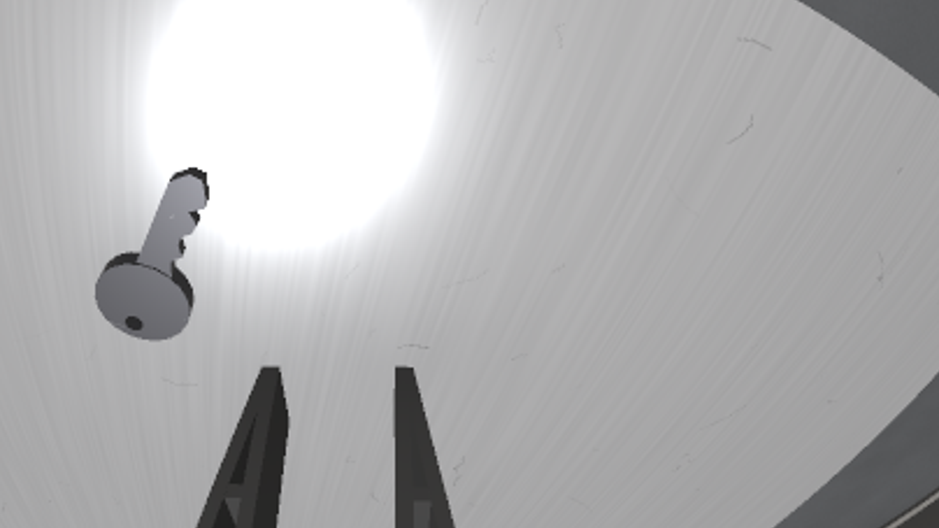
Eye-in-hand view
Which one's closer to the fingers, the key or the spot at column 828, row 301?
The key.
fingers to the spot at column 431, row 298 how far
2.7cm.
